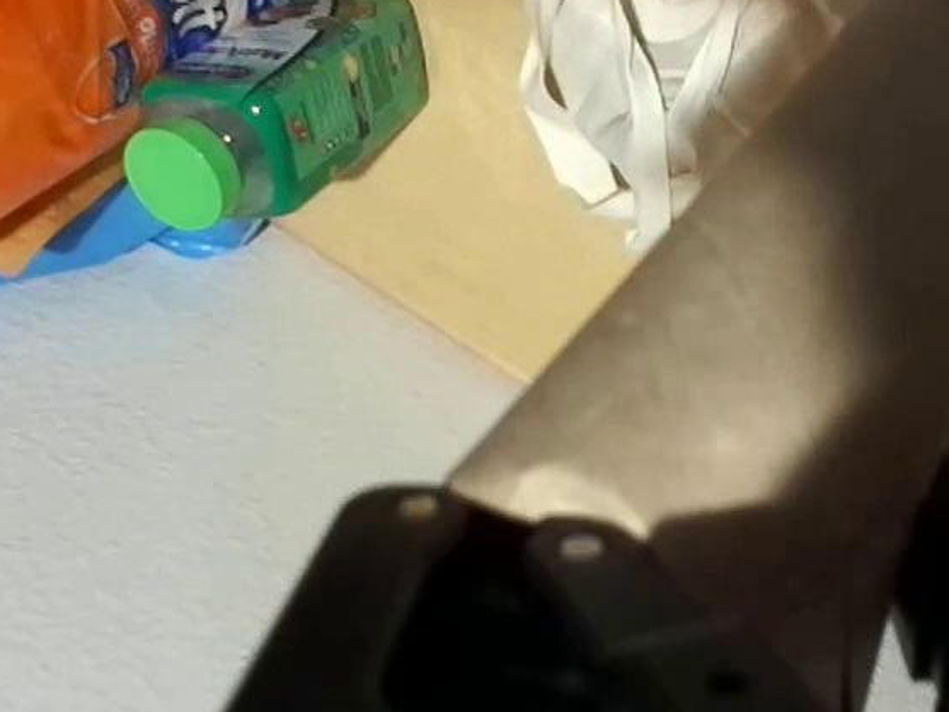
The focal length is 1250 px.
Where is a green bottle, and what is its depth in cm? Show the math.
Location: (285, 104)
Endpoints: (229, 30), (325, 184)
Size in pixels = √((325 - 229)² + (184 - 30)²) = 181 px
Real size ≈ 10.4 cm
Distance from the camera = focal length · real size / size in pixels = 1250 · 10.4 / 181 = 71.8 cm
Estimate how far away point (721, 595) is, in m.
0.125
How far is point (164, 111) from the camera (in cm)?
64.7
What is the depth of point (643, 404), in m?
0.136
